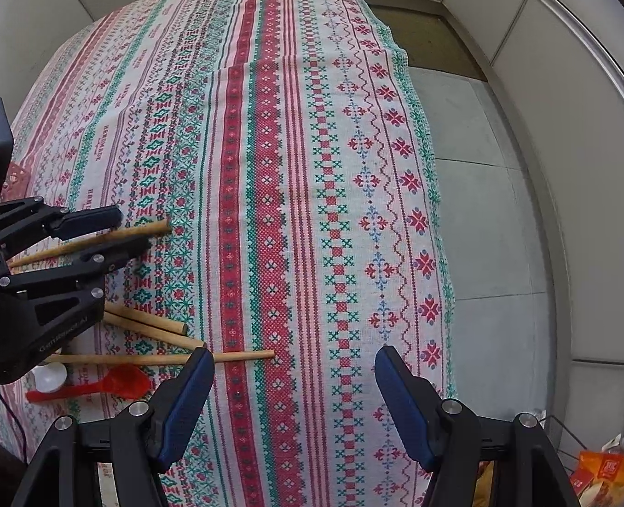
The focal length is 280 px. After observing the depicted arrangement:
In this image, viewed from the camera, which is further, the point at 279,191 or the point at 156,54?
the point at 156,54

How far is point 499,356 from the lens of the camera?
45.2cm

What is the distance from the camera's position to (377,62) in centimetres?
20.7

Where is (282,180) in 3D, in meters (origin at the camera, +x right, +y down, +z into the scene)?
(-0.019, -0.049, 0.185)

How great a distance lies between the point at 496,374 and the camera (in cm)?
44.4

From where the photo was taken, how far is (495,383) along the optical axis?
43.9 cm

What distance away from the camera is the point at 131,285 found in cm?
17.3

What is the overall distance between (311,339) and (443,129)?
61.5cm

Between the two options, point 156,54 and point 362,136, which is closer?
point 362,136

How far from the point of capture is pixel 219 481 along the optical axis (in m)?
0.141

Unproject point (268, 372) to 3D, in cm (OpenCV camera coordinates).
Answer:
(-2.6, 7.2, 16.0)

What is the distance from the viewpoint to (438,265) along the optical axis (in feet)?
0.571

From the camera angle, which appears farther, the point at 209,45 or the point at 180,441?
the point at 209,45

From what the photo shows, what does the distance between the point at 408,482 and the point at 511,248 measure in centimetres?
53.9

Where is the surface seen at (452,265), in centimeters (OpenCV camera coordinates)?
(26.9, 1.9, 49.6)

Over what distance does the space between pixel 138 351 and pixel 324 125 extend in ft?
0.690

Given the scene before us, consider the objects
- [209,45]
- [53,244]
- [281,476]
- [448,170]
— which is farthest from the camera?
[448,170]

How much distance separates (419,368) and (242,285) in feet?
0.403

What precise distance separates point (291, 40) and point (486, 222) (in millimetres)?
501

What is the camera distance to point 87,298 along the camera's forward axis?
10.8 cm

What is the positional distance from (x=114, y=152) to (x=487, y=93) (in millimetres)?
882

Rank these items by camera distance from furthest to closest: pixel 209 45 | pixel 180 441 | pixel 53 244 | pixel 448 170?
pixel 448 170 > pixel 209 45 > pixel 53 244 > pixel 180 441

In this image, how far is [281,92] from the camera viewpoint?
204mm
